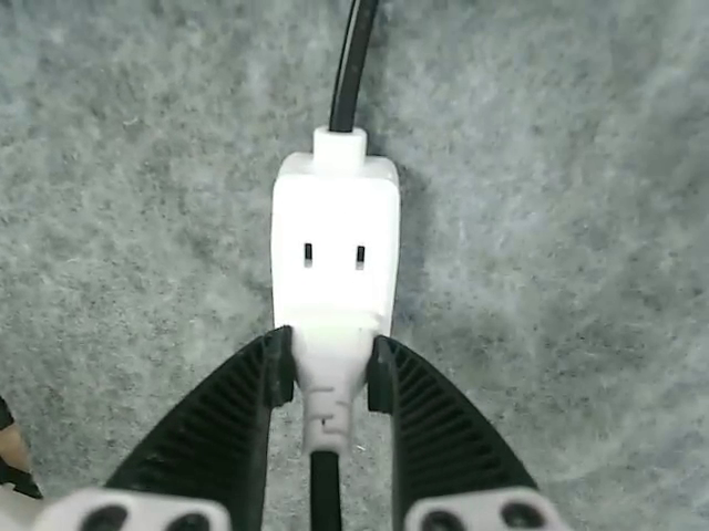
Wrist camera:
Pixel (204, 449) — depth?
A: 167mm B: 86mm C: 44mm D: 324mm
B
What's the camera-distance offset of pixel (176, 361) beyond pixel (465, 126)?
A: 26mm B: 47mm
B
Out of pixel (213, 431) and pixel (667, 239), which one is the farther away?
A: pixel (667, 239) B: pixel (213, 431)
A
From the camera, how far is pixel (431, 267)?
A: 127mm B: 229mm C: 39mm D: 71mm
A
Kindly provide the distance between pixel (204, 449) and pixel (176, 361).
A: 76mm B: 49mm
A
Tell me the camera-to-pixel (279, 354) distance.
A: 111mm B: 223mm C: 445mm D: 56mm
A
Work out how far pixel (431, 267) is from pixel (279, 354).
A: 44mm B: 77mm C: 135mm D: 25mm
A
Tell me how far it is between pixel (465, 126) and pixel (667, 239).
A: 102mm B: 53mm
B
